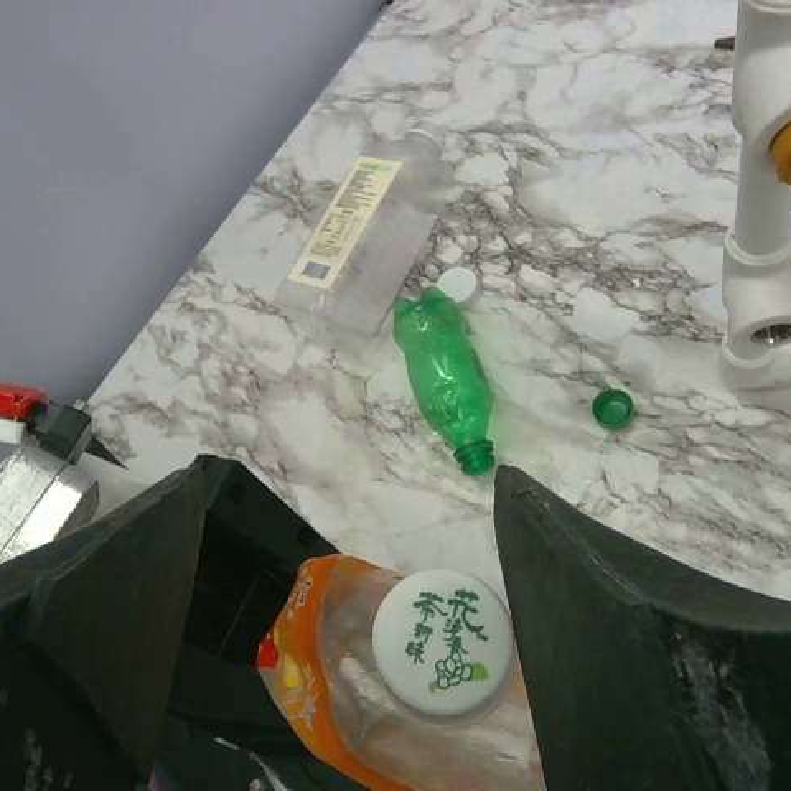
**When the slim green bottle at (449,379) is moved to the small white cap at (444,643), is the motion up or down in the image?**
down

**Thinking about the slim green bottle at (449,379), would the wide orange bottle at (393,674) need to go farther away from the camera or closer to the camera to end up in the same spot?**
farther

**Can you tell me if the slim green bottle at (449,379) is too wide for a gripper that opens to 38 mm?**
yes

**Looking through the camera, how would the wide orange bottle at (393,674) have to move, left/right, up/down and forward/back, to end up at the small white cap at (444,643)? (in millimetres)**
right: 10 mm; up: 6 mm; forward: 0 mm

